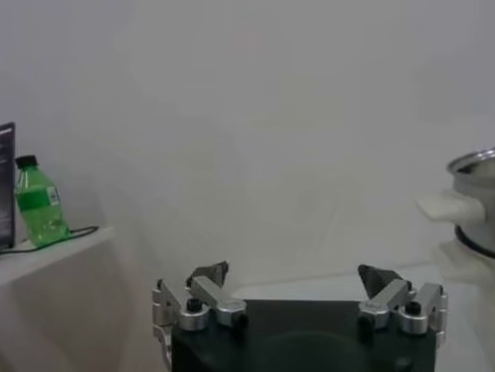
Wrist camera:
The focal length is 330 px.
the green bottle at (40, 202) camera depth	59 centimeters
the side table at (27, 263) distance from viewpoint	50 centimeters
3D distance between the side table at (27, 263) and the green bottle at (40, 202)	13 centimeters
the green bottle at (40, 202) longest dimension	16 centimeters
